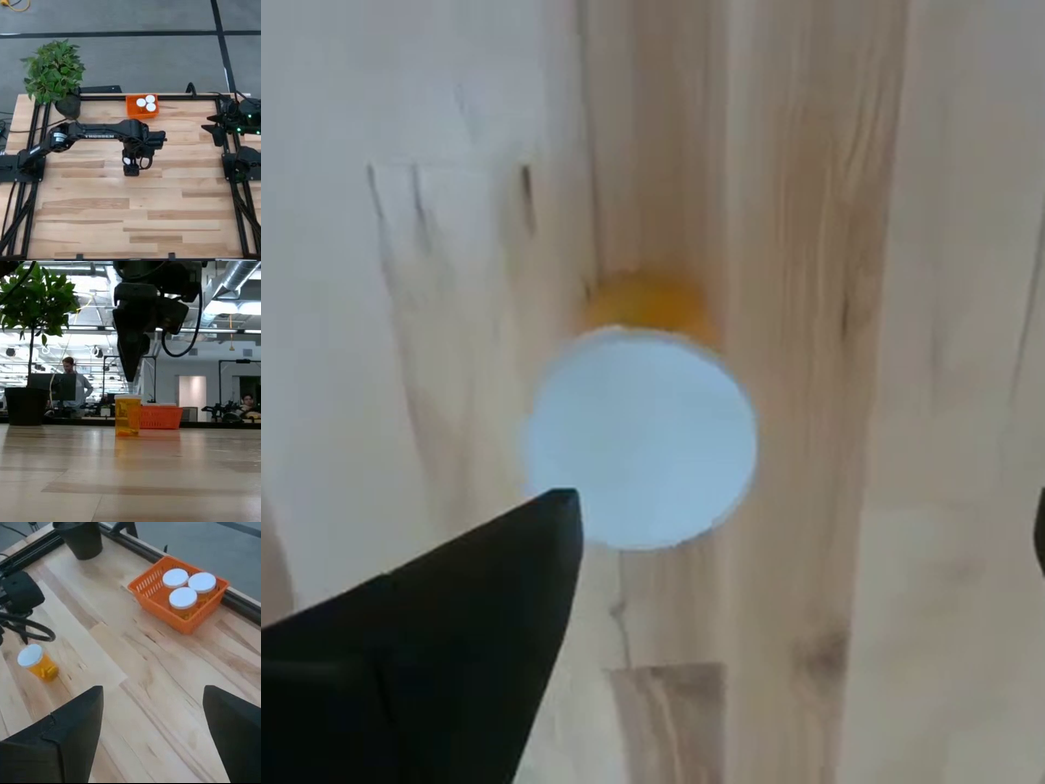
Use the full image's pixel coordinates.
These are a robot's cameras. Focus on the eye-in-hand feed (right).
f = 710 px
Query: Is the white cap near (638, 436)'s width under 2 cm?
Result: No
